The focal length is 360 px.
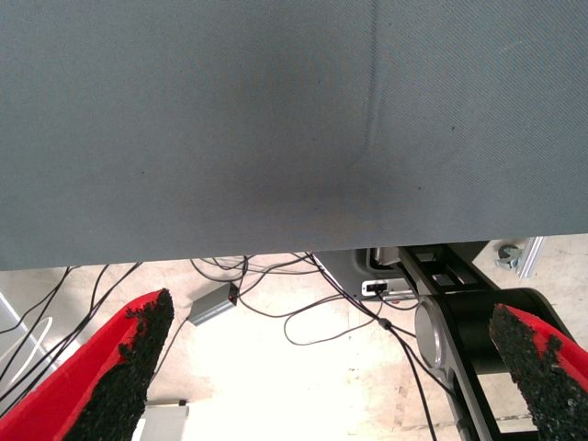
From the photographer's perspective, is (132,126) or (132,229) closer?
(132,126)

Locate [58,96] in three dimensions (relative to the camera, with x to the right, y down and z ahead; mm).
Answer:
(-120, -63, 175)

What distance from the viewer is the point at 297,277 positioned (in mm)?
1356

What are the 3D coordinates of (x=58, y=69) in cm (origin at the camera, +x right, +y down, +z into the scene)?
(-11.5, -7.4, 16.8)

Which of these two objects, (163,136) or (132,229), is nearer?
(163,136)

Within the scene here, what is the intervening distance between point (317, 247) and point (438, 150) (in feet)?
0.306

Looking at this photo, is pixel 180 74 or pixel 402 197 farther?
pixel 402 197

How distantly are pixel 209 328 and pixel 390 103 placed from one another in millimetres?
1475

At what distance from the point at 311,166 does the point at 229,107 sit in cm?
5.4

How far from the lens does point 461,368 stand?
45.0 centimetres

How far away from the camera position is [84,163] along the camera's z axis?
0.195 metres

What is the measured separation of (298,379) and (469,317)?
54.54 inches

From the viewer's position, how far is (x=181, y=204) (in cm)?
21.1

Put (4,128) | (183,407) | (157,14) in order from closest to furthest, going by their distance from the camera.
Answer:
(157,14) < (4,128) < (183,407)

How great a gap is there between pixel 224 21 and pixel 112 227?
13.7 cm

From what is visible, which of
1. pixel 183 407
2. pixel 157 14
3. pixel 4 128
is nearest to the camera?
pixel 157 14

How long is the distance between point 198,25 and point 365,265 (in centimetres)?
83.6

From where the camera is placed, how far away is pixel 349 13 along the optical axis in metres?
0.159

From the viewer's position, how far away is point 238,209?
214 mm

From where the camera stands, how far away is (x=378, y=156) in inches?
7.84

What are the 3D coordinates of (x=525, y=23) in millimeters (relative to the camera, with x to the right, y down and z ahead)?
(105, -94, 165)

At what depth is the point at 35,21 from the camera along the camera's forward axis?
157 millimetres

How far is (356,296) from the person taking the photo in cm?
100.6
